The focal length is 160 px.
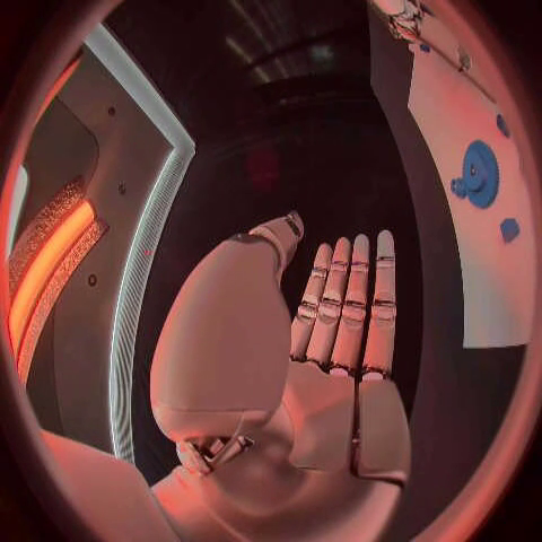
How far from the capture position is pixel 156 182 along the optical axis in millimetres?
1090

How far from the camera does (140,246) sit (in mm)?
1031

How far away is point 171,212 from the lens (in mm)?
1208

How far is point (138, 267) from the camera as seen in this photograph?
3.344 feet

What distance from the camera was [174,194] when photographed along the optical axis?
4.179 ft

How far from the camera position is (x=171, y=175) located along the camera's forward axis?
120.3cm

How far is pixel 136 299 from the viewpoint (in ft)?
3.281

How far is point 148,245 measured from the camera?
1.089 metres

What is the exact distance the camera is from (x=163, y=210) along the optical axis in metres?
1.180
